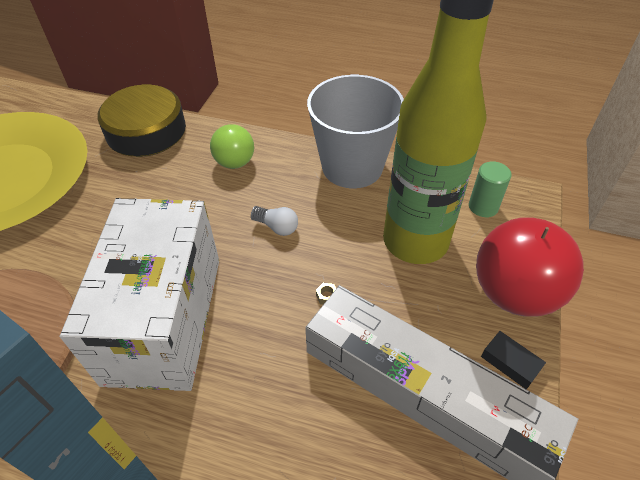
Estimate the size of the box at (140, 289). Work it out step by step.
Physical size ≈ 14.1 cm
Edge pixels: (120, 387), (160, 200)
Apparent size = √((160 - 120)² + (387 - 200)²) = 191 px
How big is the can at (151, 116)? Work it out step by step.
Physical size ≈ 8.1 cm
Edge pixels: (103, 133), (181, 107)
Apparent size = √((181 - 103)² + (133 - 107)²) = 82 px
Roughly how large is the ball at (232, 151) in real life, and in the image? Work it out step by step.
Physical size ≈ 4.2 cm
Edge pixels: (232, 124), (232, 168)
Apparent size = 168 - 124 = 44 px
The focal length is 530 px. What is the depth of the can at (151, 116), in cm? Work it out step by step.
Distance = focal length · physical size / apparent size = 530 · 8.1 / 82 = 52.4 cm
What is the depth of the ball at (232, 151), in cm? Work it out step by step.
Distance = focal length · physical size / apparent size = 530 · 4.2 / 44 = 50.6 cm
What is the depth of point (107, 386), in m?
0.386
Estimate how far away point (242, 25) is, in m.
2.184
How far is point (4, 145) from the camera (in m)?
0.554
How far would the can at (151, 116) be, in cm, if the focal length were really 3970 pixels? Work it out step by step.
Distance = focal length · physical size / apparent size = 3970 · 8.1 / 82 = 392.2 cm
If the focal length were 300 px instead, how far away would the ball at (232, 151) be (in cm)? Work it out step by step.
Distance = focal length · physical size / apparent size = 300 · 4.2 / 44 = 28.6 cm
